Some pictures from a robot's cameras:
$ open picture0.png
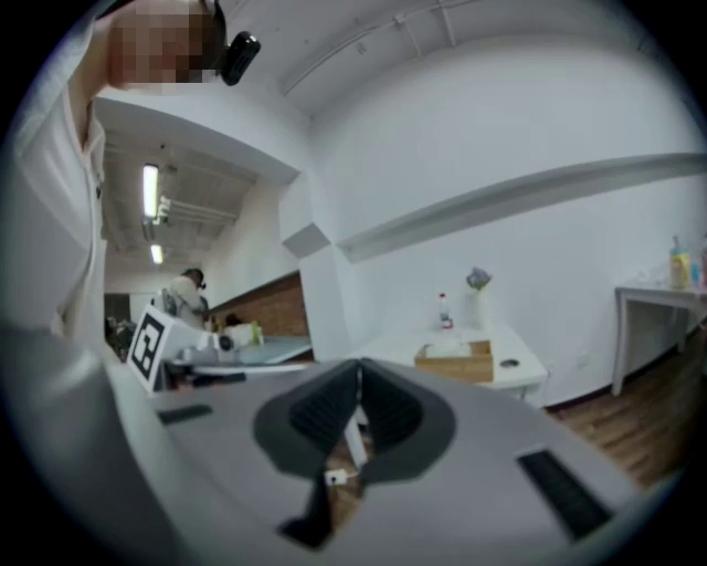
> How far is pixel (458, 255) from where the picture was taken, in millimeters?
approx. 902 mm
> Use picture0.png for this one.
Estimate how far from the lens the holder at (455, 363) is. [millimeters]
approx. 395 mm
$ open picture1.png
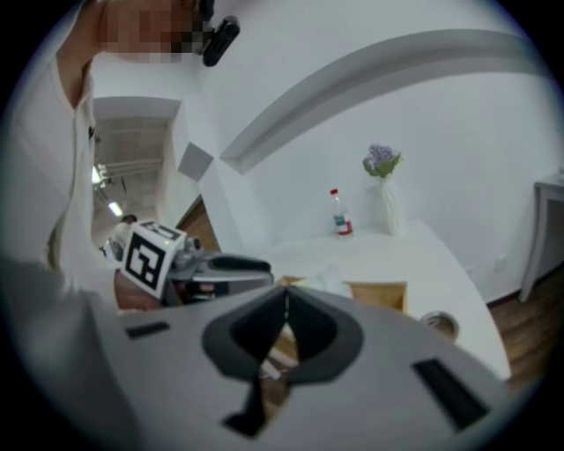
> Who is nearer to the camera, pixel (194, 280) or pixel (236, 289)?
pixel (194, 280)
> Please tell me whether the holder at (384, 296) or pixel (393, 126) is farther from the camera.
pixel (393, 126)
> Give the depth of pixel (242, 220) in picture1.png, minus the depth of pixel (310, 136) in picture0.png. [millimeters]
-527 mm
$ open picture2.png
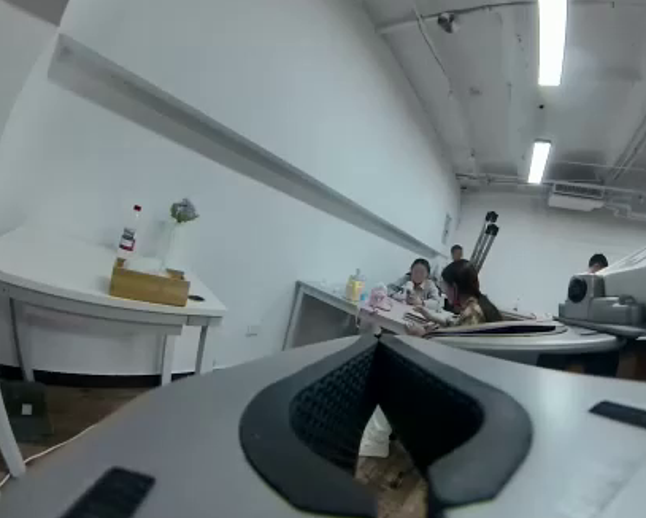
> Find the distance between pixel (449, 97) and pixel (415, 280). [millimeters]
approx. 2016 mm
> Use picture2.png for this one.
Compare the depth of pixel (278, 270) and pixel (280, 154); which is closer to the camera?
pixel (280, 154)
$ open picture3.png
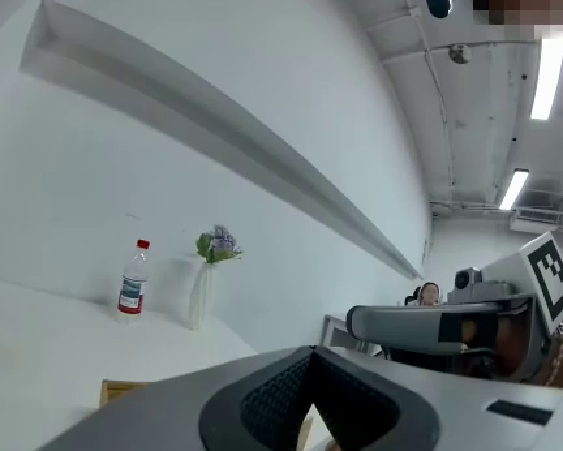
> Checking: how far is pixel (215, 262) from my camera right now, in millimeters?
approx. 585 mm
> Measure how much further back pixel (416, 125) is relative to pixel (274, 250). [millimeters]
approx. 1146 mm
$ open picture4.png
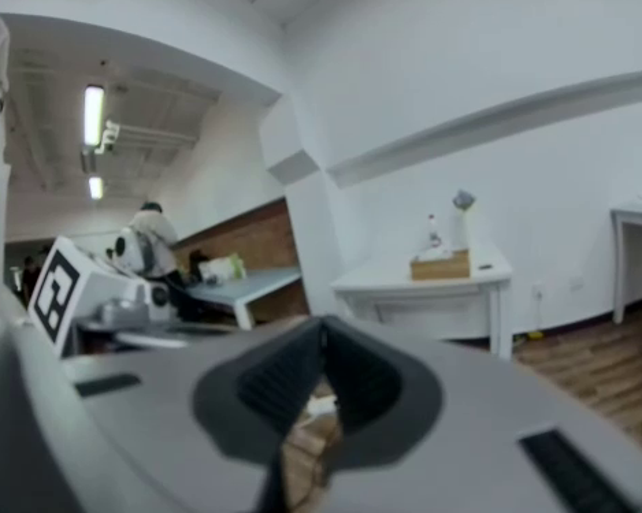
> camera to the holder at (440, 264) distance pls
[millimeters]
approx. 715 mm
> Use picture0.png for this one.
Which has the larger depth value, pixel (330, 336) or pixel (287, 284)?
pixel (287, 284)
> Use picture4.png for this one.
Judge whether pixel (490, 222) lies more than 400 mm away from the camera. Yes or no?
yes
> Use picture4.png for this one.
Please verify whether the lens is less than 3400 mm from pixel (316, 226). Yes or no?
yes
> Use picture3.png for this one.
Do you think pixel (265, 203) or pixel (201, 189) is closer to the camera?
pixel (201, 189)
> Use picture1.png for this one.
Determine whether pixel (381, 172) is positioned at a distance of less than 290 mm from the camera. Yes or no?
no
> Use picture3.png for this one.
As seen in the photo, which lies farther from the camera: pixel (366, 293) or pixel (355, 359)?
pixel (366, 293)
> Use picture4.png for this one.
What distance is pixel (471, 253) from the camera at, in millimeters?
approx. 918 mm
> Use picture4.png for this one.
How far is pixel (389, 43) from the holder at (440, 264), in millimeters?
approx. 1428 mm
